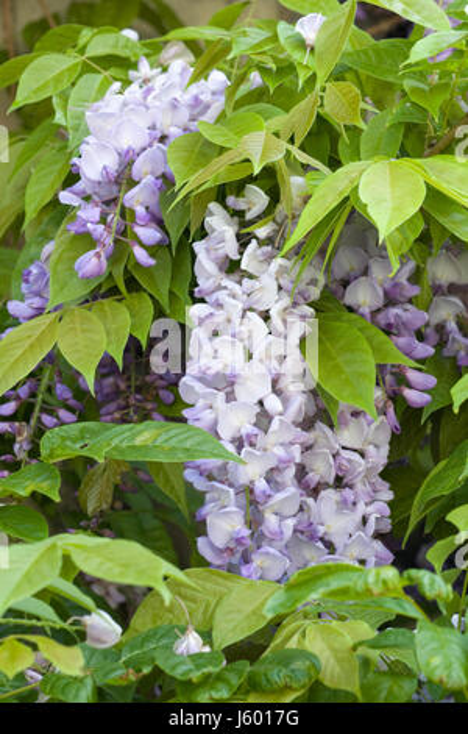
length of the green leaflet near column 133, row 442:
10.0 cm
